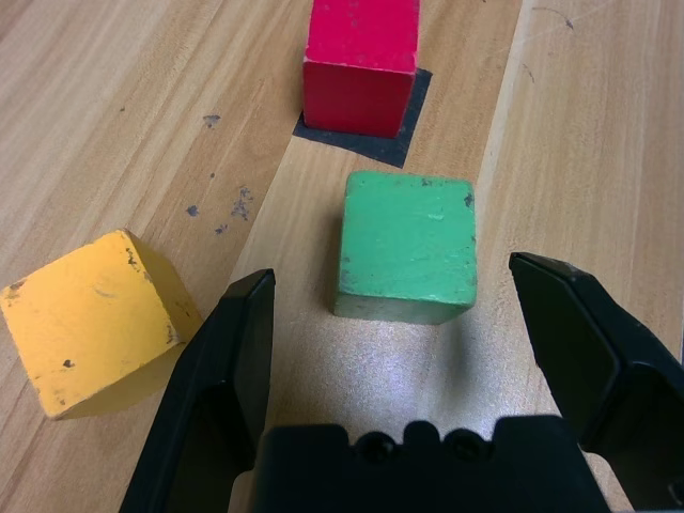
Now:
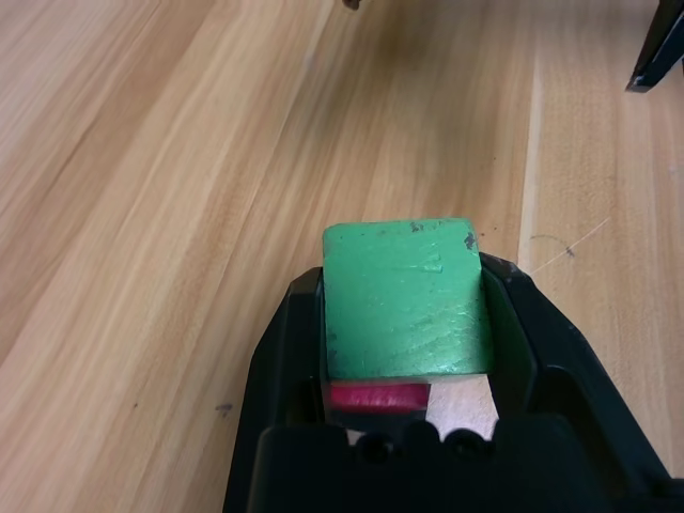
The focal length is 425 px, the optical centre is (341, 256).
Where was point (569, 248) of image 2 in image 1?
[568, 21]
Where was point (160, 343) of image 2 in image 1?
[150, 60]
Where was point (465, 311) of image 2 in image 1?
moved
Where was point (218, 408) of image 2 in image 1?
[206, 118]
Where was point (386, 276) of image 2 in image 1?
moved
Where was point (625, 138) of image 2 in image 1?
out of view
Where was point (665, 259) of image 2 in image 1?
[664, 38]
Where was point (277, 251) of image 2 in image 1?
out of view
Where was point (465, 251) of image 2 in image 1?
moved
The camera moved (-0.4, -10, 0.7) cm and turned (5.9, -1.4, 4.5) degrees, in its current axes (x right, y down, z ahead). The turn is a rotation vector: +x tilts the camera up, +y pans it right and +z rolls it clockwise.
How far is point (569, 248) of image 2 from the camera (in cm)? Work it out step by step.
In image 1: (568, 21)
Lens distortion: small
Without the rotation = (568, 21) rotated by (-5.9, 1.4, -4.5) degrees = (553, 56)
Disparity in y = 56 - 248 = -192 px
Pixels from centre = 56 - 256 = -200 px
Depth = (focal length · move down - pixels from centre · move ahead) / disparity = (425 · (-10) - (-200) · 0.7) / (-192) = (-4250 - (-140)) / (-192) = -4110 / (-192) = 21.4 cm
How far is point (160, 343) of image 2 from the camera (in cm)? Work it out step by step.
In image 1: (150, 60)
Lens distortion: small
Without the rotation = (150, 60) rotated by (-5.9, 1.4, -4.5) degrees = (157, 127)
Disparity in y = 127 - 343 = -216 px
Pixels from centre = 127 - 256 = -129 px
Depth = (focal length · move down - pixels from centre · move ahead) / disparity = (425 · (-10) - (-129) · 0.7) / (-216) = (-4250 - (-90.3)) / (-216) = -4159.7 / (-216) = 19.3 cm
